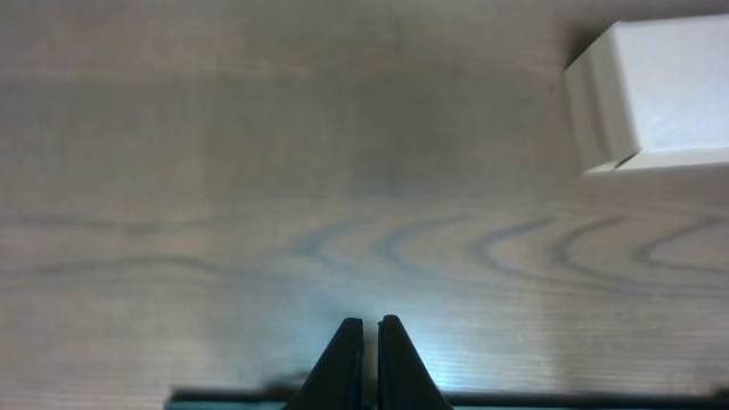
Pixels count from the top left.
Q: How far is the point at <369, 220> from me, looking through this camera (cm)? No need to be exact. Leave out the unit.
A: 44
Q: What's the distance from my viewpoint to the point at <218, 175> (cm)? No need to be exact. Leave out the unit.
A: 46
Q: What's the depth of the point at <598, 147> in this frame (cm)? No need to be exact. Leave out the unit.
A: 40
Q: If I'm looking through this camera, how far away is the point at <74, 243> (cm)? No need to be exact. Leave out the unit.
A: 45
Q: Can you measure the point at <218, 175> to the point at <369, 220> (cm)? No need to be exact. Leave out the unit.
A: 20
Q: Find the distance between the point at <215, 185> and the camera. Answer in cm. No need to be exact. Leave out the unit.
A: 45
